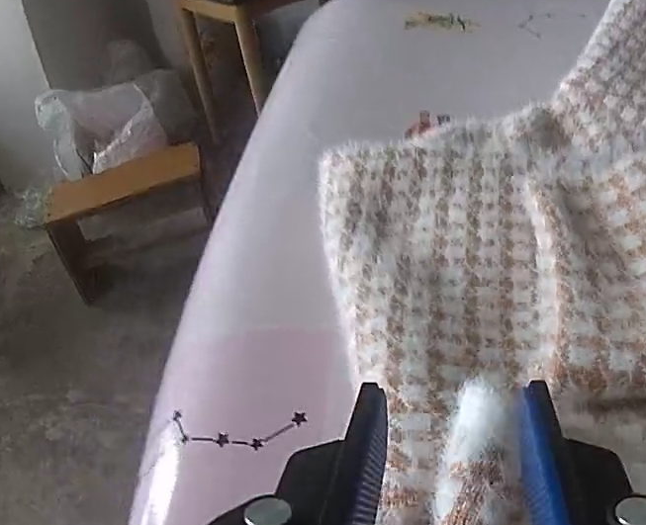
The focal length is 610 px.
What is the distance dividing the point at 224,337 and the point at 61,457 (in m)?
0.73

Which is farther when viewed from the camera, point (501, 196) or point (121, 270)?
point (121, 270)

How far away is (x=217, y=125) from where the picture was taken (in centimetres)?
139.6

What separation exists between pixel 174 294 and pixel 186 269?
60 mm

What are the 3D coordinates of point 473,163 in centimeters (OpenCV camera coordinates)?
(6.8, -4.6, 26.9)

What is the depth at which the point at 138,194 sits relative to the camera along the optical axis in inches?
38.99

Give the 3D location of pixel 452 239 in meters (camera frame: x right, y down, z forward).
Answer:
(0.053, -0.009, 0.244)

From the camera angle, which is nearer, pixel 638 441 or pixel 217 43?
pixel 638 441

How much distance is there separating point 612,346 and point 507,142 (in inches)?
5.89

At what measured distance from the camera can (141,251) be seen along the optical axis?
111.7 centimetres

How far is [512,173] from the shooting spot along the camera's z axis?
263 millimetres

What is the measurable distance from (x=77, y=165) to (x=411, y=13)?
105.3 centimetres

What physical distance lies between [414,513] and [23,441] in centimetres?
91.1

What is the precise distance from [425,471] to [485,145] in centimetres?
18.5

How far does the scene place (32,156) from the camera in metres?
1.45

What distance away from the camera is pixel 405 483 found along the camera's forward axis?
0.16 m

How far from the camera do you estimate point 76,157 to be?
133.9cm

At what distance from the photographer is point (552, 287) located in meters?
0.20

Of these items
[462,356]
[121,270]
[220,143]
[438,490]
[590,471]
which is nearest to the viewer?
[590,471]

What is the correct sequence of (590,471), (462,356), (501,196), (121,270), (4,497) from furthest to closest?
(121,270)
(4,497)
(501,196)
(462,356)
(590,471)

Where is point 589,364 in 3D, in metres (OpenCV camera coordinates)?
(0.080, 0.032, 0.171)

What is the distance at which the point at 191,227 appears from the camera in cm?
105.9

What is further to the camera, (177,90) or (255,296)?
(177,90)
